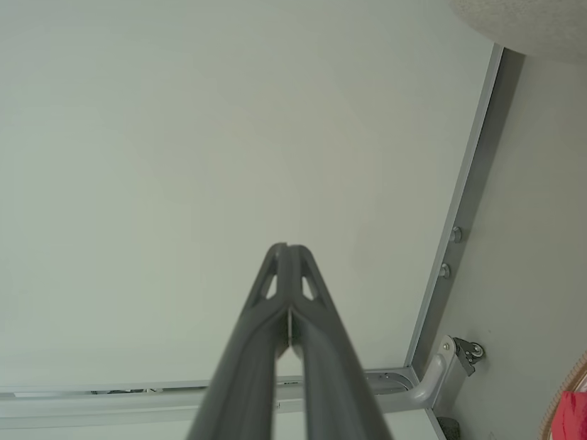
The spot at (123, 157) lies at roughly 60.1 cm from the camera.
A straight line from the spot at (123, 157) to the spot at (537, 175) would be 71.9 cm long.
From the look of it, the spot at (537, 175) is 60.8 cm from the camera.
Of the spot at (506, 86) and the spot at (186, 64), the camera is closer to the spot at (186, 64).
The distance between the lens and the spot at (517, 348) is 65.2 cm.
The distance from the camera to the spot at (242, 142) is 62.1 cm.
A straight line from the spot at (517, 348) to the spot at (506, 86) would be 49.5 cm long.
